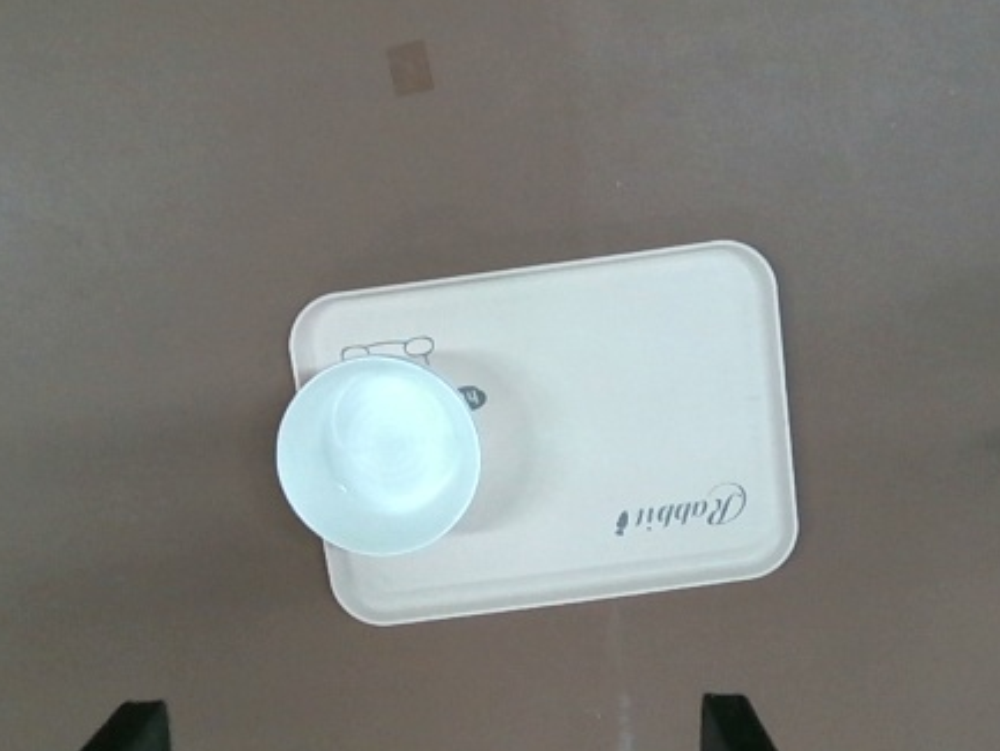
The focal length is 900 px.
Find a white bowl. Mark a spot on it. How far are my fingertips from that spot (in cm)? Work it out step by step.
Where the fingertips would meet: at (440, 713), depth ≈ 16.4 cm
White bowl: at (379, 440), depth ≈ 56.2 cm
Ahead = object depth - fingertip depth = 56.2 - 16.4 = 39.8 cm
Right of the fingertips ≈ -6.3 cm
Down from the fingertips ≈ -2.2 cm
Straight-line distance = √(ahead² + right² + down²) = √(39.8² + (-6.3)² + (-2.2)²) = 40.4 cm
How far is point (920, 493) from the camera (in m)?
0.582
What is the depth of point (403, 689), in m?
0.607
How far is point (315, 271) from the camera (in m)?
0.565
